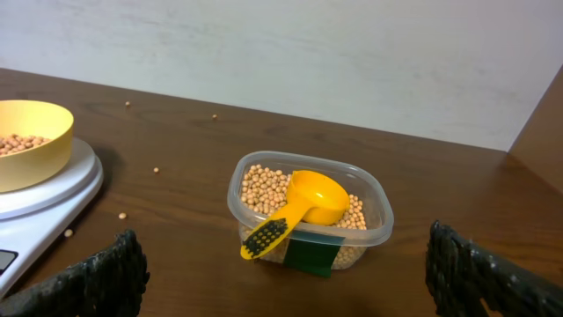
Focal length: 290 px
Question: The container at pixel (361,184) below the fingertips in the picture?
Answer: no

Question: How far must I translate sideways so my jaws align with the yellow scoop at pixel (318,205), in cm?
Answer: right: 3.5 centimetres

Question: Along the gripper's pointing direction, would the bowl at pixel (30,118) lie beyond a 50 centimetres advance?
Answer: no

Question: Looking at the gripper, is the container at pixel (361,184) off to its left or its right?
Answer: right

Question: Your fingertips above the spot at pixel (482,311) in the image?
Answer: yes

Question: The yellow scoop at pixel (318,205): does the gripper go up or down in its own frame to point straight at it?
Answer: down

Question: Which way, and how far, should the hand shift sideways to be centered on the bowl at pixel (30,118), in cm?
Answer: left: 27.4 centimetres

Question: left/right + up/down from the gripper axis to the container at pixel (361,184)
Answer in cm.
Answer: right: 9.3 centimetres, down: 9.3 centimetres

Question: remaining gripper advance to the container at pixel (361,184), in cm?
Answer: 21.3 centimetres

